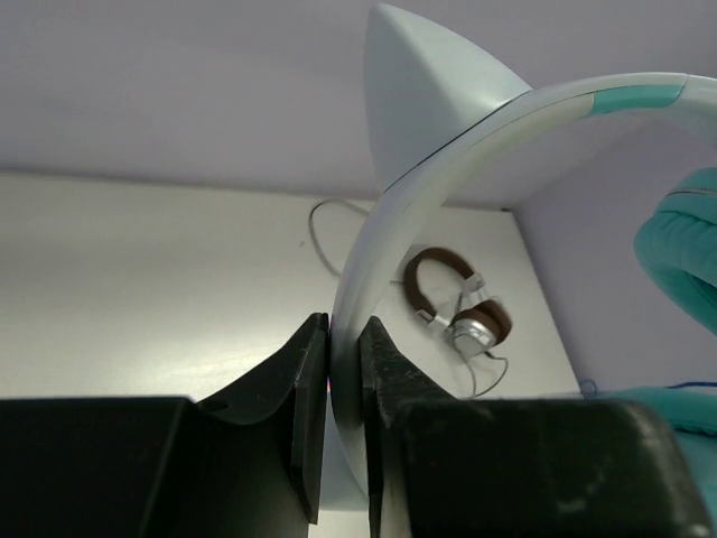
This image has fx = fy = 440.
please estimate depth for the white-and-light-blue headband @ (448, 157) approx. 11.1cm
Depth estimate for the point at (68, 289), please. approx. 46.0cm
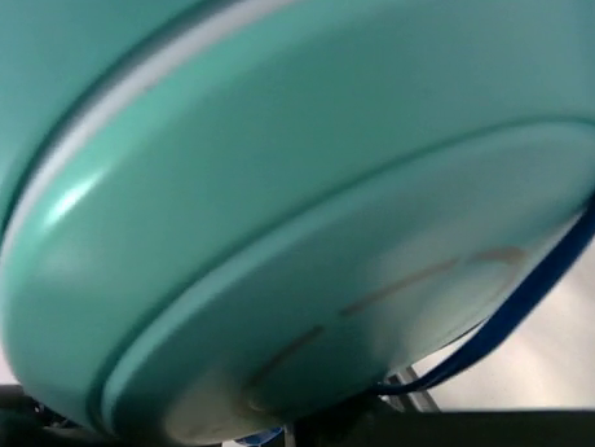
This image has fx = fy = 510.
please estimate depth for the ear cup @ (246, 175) approx. 4.4cm
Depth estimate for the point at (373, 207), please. approx. 4.8cm
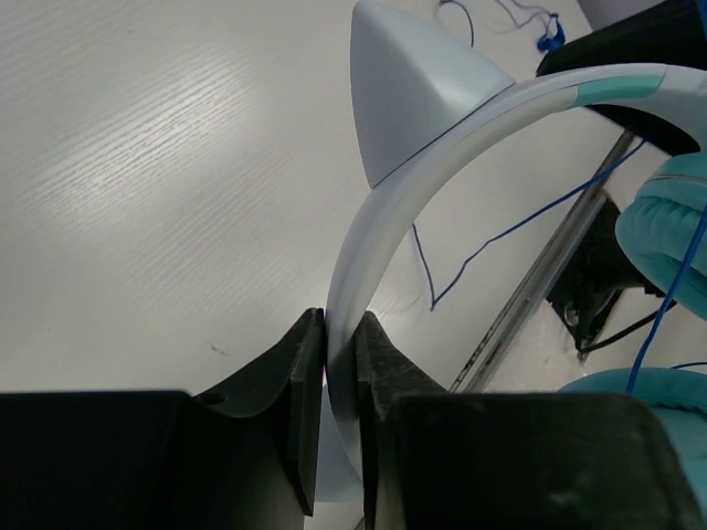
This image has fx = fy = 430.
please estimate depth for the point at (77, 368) approx. 27.4cm
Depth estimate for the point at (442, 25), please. approx. 46.5cm
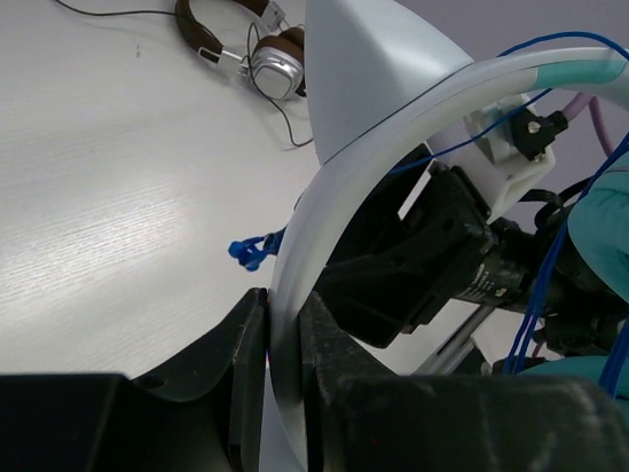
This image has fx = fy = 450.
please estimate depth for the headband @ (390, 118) approx. 11.5cm
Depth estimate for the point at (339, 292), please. approx. 26.7cm
